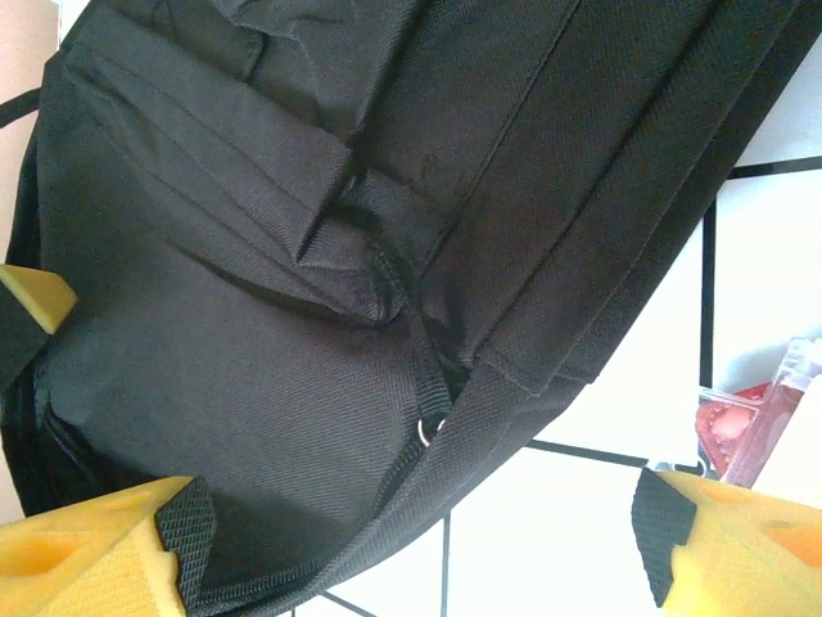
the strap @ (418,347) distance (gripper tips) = 6.4 cm
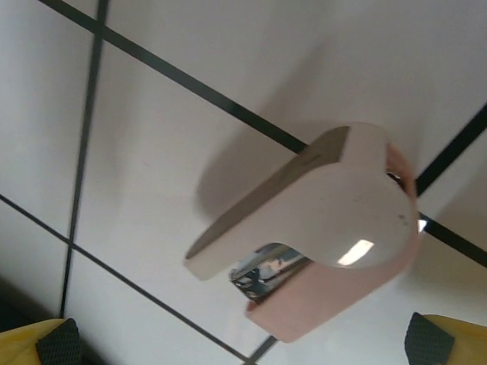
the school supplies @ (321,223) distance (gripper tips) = 4.1 cm
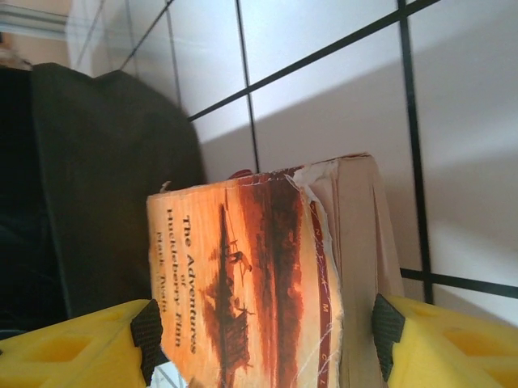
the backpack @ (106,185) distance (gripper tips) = 18.6 cm
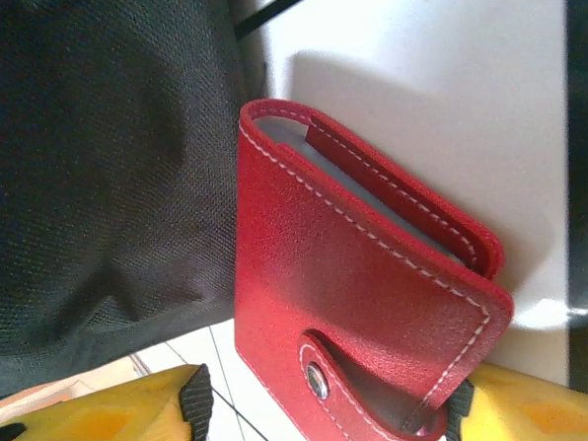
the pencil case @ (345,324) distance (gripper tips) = 1.7 cm
